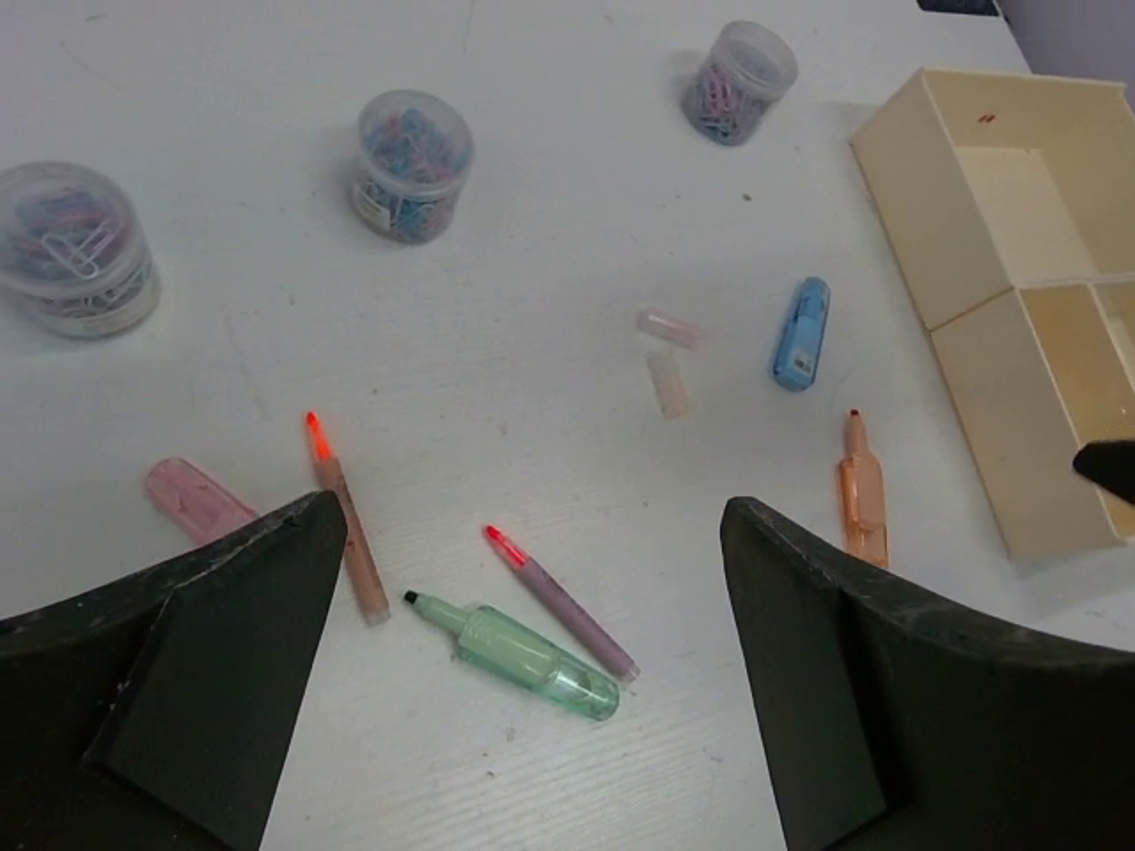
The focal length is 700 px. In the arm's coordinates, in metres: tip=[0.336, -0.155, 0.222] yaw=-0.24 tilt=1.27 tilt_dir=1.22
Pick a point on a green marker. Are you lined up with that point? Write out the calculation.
Green marker: at (493, 642)
Where the gripper would land if lowered vertically: (398, 613)
Offset right in the image: about 0.043 m
Offset up in the image: about -0.013 m
Image right, in the arm's axes = (cos(yaw), sin(yaw)) = (cos(-0.24), sin(-0.24)) = (0.971, -0.238)
Image up, in the arm's axes = (-sin(yaw), cos(yaw)) = (0.238, 0.971)
Move = offset right * image right + offset up * image up = 0.043 * (0.971, -0.238) + (-0.013) * (0.238, 0.971) = (0.039, -0.023) m
Goal = tip + move = (0.336, -0.155) + (0.039, -0.023) = (0.375, -0.178) m
Length of the move = sqrt(0.039^2 + (-0.023)^2) = 0.045 m
Lined up (within 0.02 m)? 0.045 >= 0.02, so no
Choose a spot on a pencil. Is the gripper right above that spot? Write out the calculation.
Pencil: at (328, 470)
Where the gripper would land if lowered vertically: (398, 613)
Offset right in the image: about -0.039 m
Offset up in the image: about 0.063 m
Image right, in the arm's axes = (cos(yaw), sin(yaw)) = (cos(-0.24), sin(-0.24)) = (0.971, -0.238)
Image up, in the arm's axes = (-sin(yaw), cos(yaw)) = (0.238, 0.971)
Move = offset right * image right + offset up * image up = -0.039 * (0.971, -0.238) + 0.063 * (0.238, 0.971) = (-0.023, 0.070) m
Goal = tip + move = (0.336, -0.155) + (-0.023, 0.070) = (0.313, -0.085) m
Length of the move = sqrt((-0.023)^2 + 0.070^2) = 0.074 m
Lined up (within 0.02 m)? 0.074 >= 0.02, so no
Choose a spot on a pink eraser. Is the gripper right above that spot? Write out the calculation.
Pink eraser: at (180, 488)
Where the gripper would land if lowered vertically: (398, 613)
Offset right in the image: about -0.101 m
Offset up in the image: about 0.047 m
Image right, in the arm's axes = (cos(yaw), sin(yaw)) = (cos(-0.24), sin(-0.24)) = (0.971, -0.238)
Image up, in the arm's axes = (-sin(yaw), cos(yaw)) = (0.238, 0.971)
Move = offset right * image right + offset up * image up = -0.101 * (0.971, -0.238) + 0.047 * (0.238, 0.971) = (-0.087, 0.070) m
Goal = tip + move = (0.336, -0.155) + (-0.087, 0.070) = (0.249, -0.085) m
Length of the move = sqrt((-0.087)^2 + 0.070^2) = 0.112 m
Lined up (within 0.02 m)? 0.112 >= 0.02, so no
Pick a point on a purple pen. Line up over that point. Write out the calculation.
Purple pen: at (545, 589)
Where the gripper would land if lowered vertically: (398, 613)
Offset right in the image: about 0.071 m
Offset up in the image: about 0.014 m
Image right, in the arm's axes = (cos(yaw), sin(yaw)) = (cos(-0.24), sin(-0.24)) = (0.971, -0.238)
Image up, in the arm's axes = (-sin(yaw), cos(yaw)) = (0.238, 0.971)
Move = offset right * image right + offset up * image up = 0.071 * (0.971, -0.238) + 0.014 * (0.238, 0.971) = (0.072, -0.003) m
Goal = tip + move = (0.336, -0.155) + (0.072, -0.003) = (0.408, -0.158) m
Length of the move = sqrt(0.072^2 + (-0.003)^2) = 0.072 m
Lined up before the move (within 0.02 m)? 0.072 >= 0.02, so no
